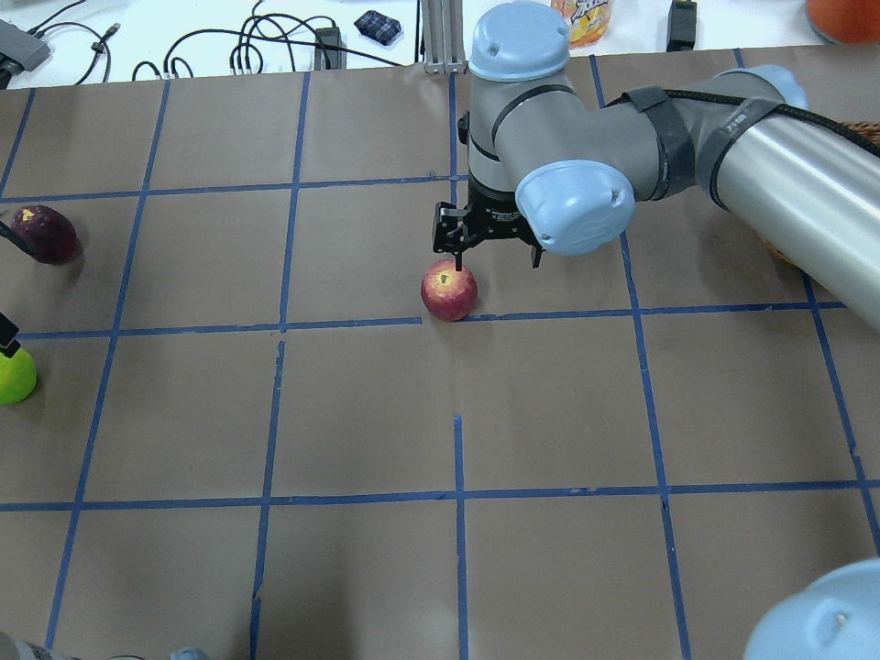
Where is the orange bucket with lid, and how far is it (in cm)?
(842, 22), 110.9 cm
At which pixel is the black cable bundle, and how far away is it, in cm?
(326, 39), 118.6 cm
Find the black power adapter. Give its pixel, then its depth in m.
(682, 16), 1.175 m
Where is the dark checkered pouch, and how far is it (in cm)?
(382, 29), 121.0 cm
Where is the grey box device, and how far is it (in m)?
(27, 50), 1.228 m
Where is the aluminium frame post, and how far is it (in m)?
(443, 20), 0.976 m
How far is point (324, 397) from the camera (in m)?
0.85
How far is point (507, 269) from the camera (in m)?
0.91
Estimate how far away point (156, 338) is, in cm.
90.1
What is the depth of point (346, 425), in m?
0.83
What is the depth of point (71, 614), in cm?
75.0
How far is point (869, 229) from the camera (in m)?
0.34
